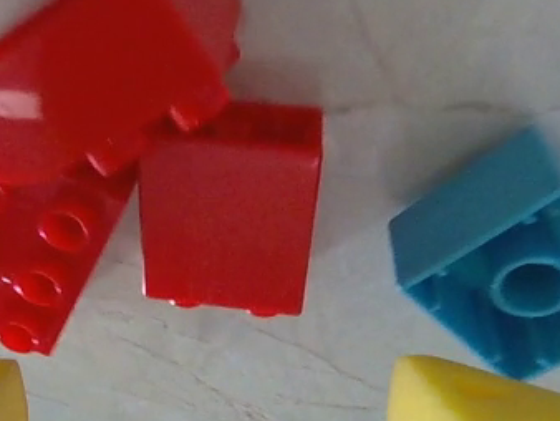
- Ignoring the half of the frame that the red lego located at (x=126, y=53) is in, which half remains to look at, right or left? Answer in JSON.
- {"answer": "right"}
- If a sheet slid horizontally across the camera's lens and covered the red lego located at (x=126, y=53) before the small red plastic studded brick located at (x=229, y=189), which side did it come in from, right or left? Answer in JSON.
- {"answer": "left"}
